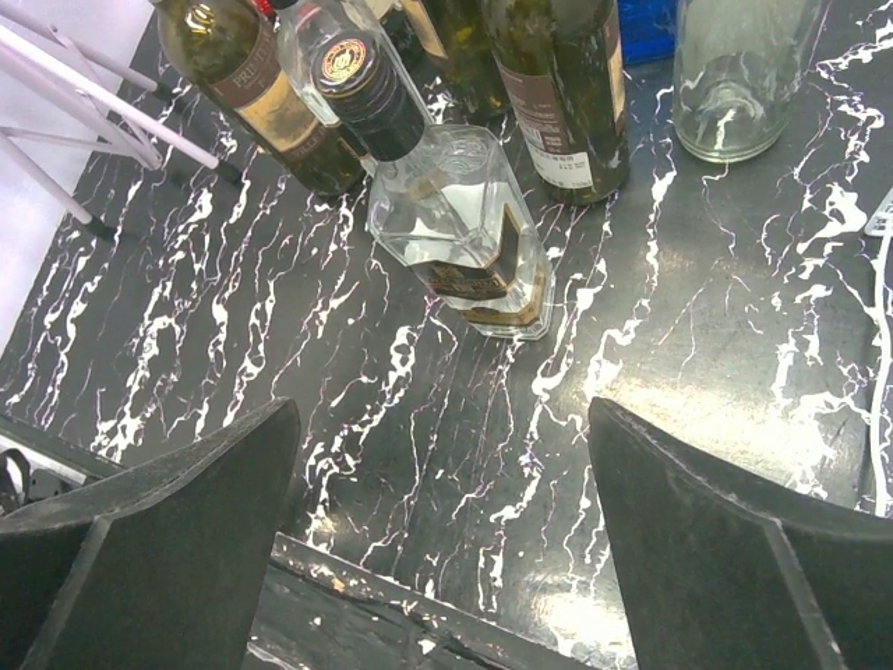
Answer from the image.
**Any idea how wide the gold logo at (345, 56) is?**
0.018m

**Is the wine bottle at (218, 42) or the gold logo at (345, 56) the nearer one?**
The gold logo

